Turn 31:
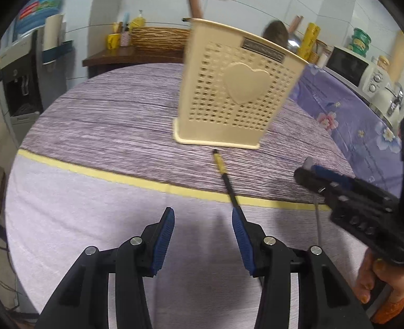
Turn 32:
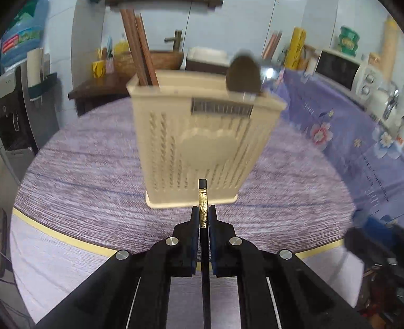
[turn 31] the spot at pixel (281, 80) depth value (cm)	15.5
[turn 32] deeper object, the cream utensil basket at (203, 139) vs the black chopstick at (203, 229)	cream utensil basket
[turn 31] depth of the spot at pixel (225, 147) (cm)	22.7
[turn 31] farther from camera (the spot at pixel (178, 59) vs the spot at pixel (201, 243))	spot at pixel (178, 59)
